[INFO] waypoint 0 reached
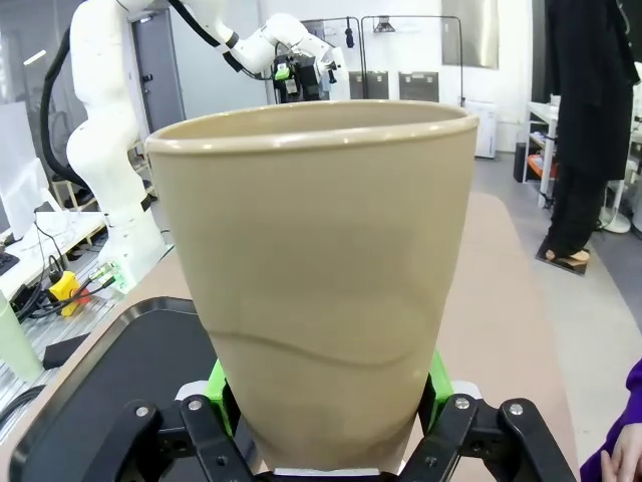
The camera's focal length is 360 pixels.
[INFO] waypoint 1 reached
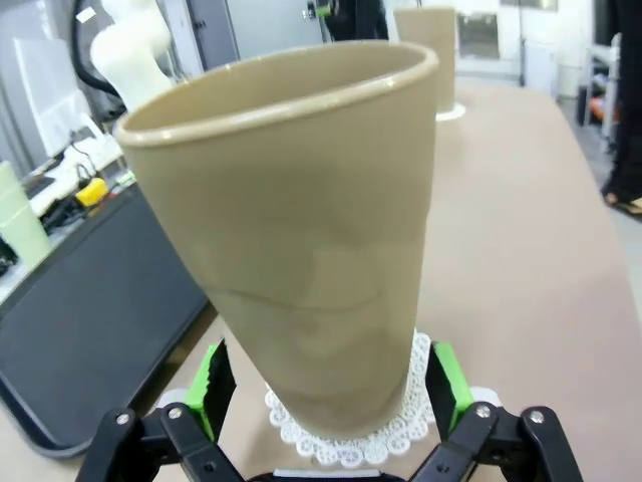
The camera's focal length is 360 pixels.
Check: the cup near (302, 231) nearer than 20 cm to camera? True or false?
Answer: True
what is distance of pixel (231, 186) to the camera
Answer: 7 cm
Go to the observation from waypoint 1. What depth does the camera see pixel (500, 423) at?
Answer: 9 cm
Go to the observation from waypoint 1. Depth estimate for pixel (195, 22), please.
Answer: 397 cm
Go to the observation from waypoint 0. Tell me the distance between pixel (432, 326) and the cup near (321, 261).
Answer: 4 cm
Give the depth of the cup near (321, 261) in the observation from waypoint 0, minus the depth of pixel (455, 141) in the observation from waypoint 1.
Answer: -33 cm
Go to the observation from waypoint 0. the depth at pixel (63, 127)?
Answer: 248 cm
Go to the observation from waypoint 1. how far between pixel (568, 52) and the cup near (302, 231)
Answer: 402 cm
